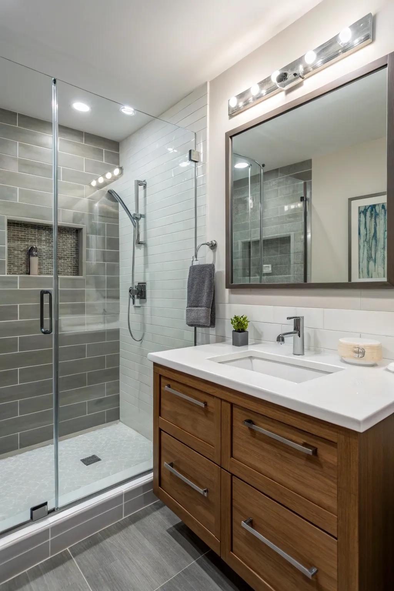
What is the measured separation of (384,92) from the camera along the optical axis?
135 centimetres

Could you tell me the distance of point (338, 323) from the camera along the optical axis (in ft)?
4.92

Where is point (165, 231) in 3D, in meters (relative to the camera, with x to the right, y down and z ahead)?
(-0.22, -0.46, 2.33)

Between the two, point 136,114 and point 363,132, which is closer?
point 363,132

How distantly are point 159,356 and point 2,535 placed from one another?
102 cm

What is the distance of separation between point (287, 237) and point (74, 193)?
123 cm

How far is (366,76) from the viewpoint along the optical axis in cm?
140

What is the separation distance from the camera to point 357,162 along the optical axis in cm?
144

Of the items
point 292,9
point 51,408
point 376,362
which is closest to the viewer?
point 376,362

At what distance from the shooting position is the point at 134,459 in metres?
2.03

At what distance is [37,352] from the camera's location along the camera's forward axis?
88.8 inches

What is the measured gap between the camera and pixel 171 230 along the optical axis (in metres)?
2.32

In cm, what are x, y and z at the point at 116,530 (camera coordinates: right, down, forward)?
(-41, 120, 166)

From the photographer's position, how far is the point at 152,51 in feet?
6.25

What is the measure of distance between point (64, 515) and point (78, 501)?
4.1 inches

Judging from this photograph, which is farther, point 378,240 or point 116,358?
point 116,358

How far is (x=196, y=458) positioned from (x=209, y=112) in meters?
2.08

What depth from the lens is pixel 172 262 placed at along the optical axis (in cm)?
231

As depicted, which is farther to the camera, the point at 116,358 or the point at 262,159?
the point at 116,358

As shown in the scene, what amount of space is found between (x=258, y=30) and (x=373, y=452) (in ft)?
6.70

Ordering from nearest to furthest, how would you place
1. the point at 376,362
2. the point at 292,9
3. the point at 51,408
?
1. the point at 376,362
2. the point at 292,9
3. the point at 51,408

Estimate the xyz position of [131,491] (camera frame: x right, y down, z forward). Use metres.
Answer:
(-0.36, 1.07, 1.78)

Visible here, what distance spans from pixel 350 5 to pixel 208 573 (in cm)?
255
